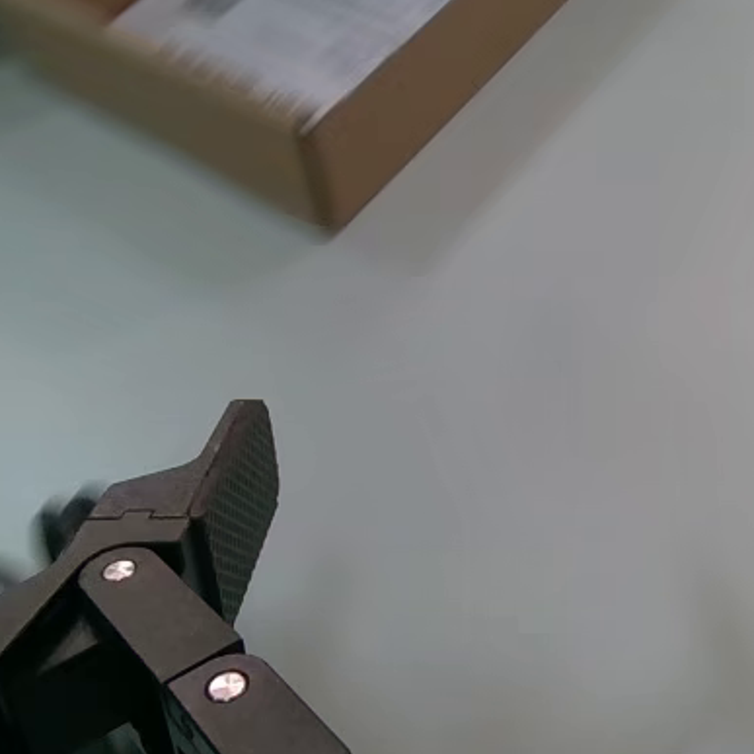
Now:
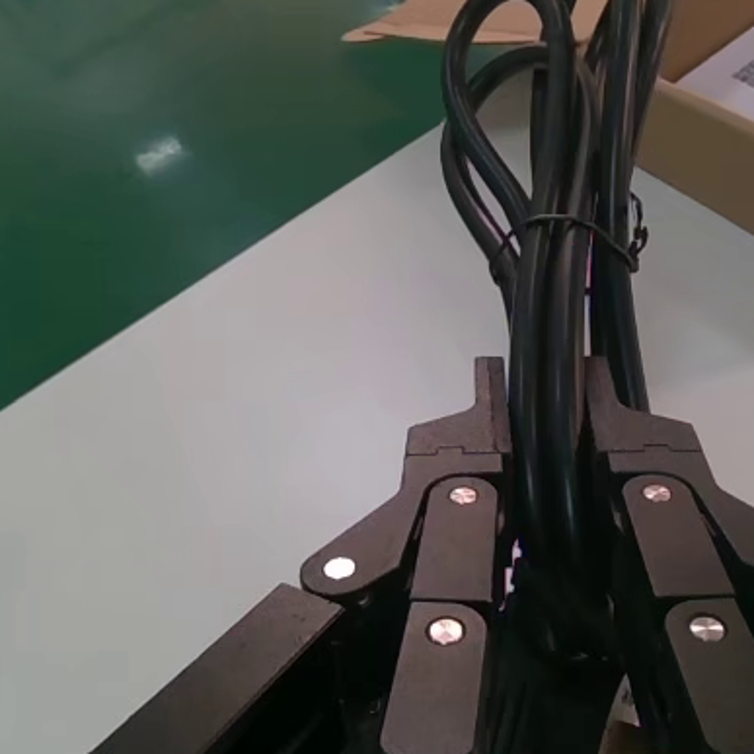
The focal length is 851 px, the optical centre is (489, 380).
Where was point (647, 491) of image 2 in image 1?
on the gripper
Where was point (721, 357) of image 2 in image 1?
[154, 294]
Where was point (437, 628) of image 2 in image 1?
on the gripper
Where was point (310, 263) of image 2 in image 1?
out of view
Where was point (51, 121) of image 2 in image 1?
out of view
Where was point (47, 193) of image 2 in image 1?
out of view
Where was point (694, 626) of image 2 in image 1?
on the gripper
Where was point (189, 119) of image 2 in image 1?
out of view
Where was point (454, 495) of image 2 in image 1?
on the gripper
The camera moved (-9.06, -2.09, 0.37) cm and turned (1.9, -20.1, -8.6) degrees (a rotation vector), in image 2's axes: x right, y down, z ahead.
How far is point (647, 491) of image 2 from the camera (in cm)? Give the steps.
Match in image 1: it moves with the camera, so can't triangulate
Estimated depth ≈ 12.2 cm
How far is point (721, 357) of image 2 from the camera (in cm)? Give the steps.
Match in image 1: (154, 294)
Lens distortion: small
With the camera's turn undone = (154, 294) rotated by (-1.9, 20.1, 8.6) degrees = (481, 303)
Shift in x = 481 - 721 = -240 px
Pixels from centre = 481 - 489 = -8 px
Depth = (focal length * move right - pixels from centre * move ahead) / shift = (851 * (-9.06) - (-8) * 0.37) / (-240) = (-7710.06 - (-2.96)) / (-240) = -7707.1 / (-240) = 32.1 cm
